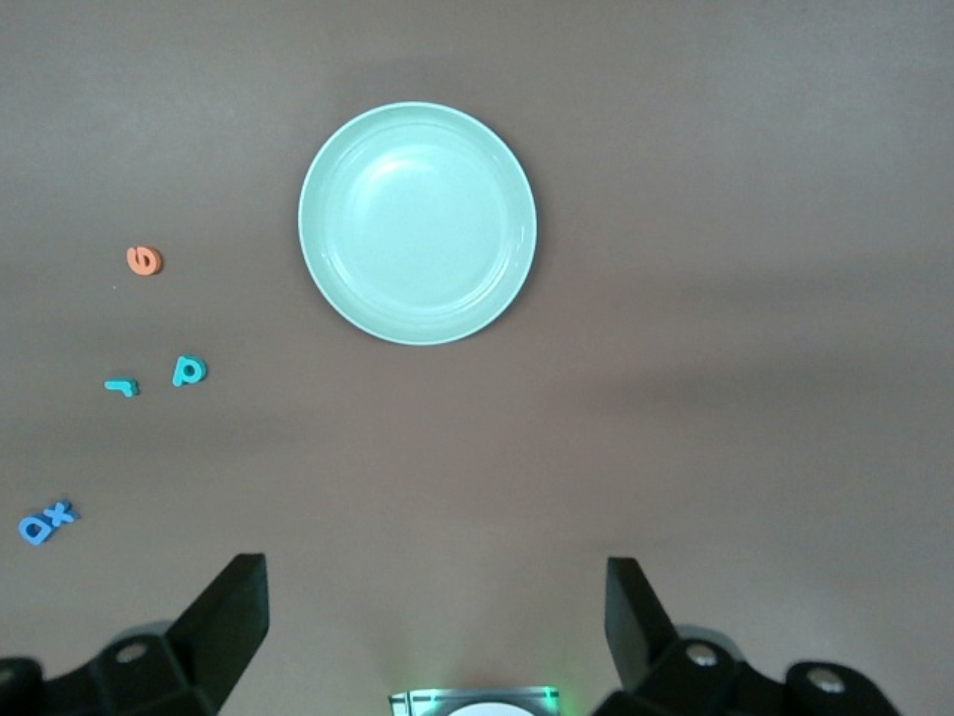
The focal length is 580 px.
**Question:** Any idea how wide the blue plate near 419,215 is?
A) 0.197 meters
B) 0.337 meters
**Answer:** A

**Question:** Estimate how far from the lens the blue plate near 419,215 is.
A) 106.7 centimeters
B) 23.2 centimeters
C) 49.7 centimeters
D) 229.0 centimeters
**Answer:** C

